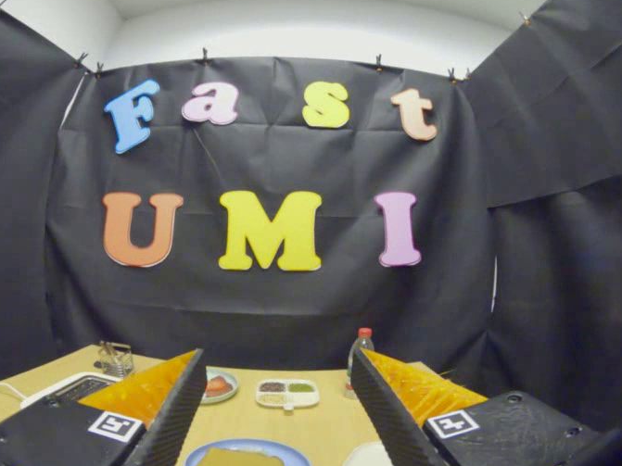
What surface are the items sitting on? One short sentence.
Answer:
They're on a light wood-toned table.
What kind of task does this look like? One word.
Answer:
Cooking
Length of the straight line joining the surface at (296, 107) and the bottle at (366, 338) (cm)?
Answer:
about 99.0 cm
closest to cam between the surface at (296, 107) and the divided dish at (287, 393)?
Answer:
the divided dish at (287, 393)
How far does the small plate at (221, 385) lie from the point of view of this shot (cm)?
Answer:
about 67.3 cm
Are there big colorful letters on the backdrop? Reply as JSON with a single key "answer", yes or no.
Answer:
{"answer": "yes"}
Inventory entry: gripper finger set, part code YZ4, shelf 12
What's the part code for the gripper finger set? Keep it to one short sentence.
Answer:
The part code is YZ4.
